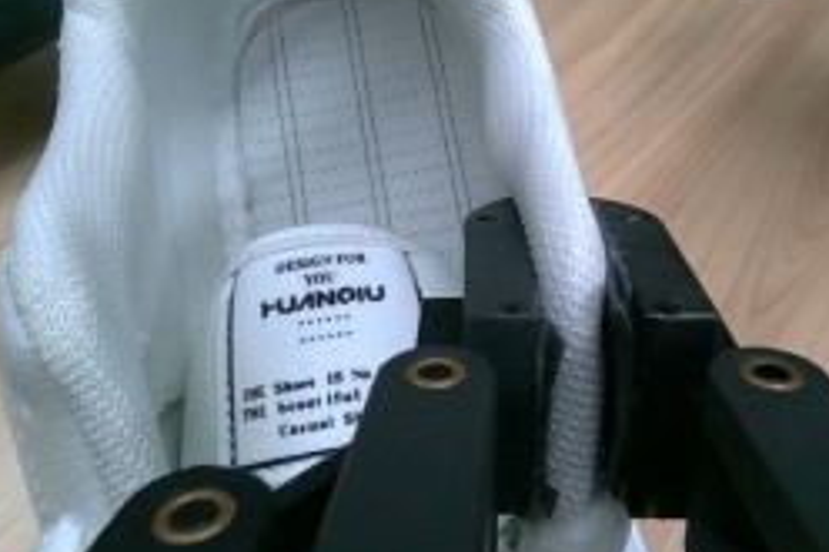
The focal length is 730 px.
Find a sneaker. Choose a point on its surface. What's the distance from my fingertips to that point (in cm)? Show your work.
Where the fingertips would meet: at (549, 264), depth ~ 11.2 cm
Sneaker: at (309, 92), depth ~ 16.9 cm
Ahead = object depth - fingertip depth = 16.9 - 11.2 = 5.7 cm
Right of the fingertips ~ -5.1 cm
Down from the fingertips ~ -3.9 cm
Distance = sqrt(ahead**2 + right**2 + down**2) = sqrt(5.7**2 + (-5.1)**2 + (-3.9)**2) = 8.6 cm
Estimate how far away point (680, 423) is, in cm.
8.0
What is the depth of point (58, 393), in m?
0.094
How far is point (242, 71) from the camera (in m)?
0.169
